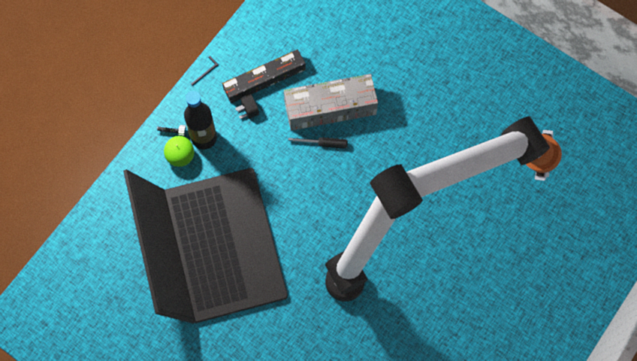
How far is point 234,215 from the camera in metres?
2.261

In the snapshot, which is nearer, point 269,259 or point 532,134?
point 532,134

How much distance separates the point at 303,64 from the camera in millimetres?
2352

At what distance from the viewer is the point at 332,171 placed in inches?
90.87

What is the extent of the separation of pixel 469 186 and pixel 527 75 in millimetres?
311

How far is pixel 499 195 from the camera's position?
2.294 metres

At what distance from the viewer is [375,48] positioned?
2.406 m

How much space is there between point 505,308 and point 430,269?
18.2 centimetres

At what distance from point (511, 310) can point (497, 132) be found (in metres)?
0.412

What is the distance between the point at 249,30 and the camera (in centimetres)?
241.8

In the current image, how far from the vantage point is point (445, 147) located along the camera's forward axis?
2.329 m

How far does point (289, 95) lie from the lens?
229.0 centimetres

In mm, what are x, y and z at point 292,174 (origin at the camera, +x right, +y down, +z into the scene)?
(-58, -13, 2305)

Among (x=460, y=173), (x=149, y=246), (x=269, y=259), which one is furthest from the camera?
(x=269, y=259)

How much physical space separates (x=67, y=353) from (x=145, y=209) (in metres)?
0.357

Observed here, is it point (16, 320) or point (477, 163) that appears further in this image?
point (16, 320)

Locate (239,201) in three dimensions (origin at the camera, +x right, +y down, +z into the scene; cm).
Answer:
(-17.6, 4.8, 227.1)
